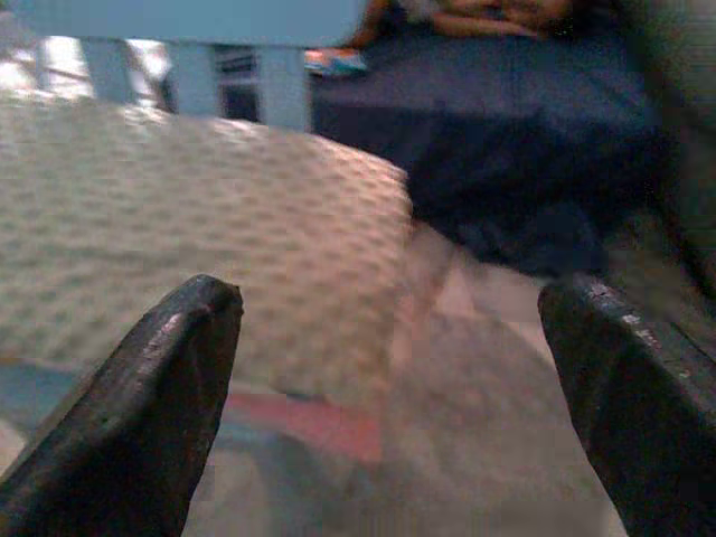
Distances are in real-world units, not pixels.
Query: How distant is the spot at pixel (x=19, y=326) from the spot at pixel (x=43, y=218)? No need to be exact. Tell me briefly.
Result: Roughly 8 centimetres in a straight line.
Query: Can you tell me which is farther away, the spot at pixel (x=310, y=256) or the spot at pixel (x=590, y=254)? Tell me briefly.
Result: That's the spot at pixel (x=590, y=254).
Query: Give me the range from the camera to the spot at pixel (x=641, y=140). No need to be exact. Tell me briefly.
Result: 77 centimetres or so.
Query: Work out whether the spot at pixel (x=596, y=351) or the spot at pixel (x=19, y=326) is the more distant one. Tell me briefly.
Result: The spot at pixel (x=19, y=326) sits farther back.
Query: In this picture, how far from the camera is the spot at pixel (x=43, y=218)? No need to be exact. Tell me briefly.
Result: The spot at pixel (x=43, y=218) sits about 33 centimetres away.
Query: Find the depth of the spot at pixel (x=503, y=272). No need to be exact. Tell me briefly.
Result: About 84 centimetres from the camera.
